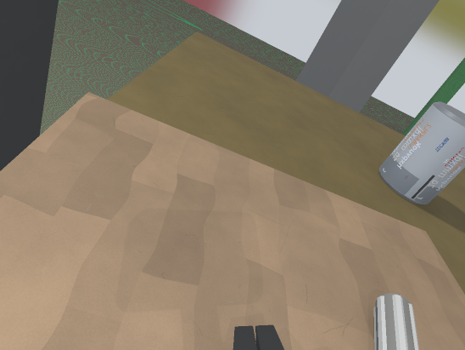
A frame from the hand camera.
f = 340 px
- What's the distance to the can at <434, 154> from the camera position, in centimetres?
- About 39.5 cm
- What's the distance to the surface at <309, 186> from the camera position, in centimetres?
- About 34.1 cm
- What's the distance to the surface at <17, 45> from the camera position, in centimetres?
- About 58.6 cm
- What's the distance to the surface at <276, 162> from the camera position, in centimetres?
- About 35.6 cm
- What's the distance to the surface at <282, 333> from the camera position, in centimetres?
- About 19.2 cm
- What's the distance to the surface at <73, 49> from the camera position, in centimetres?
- About 189.5 cm
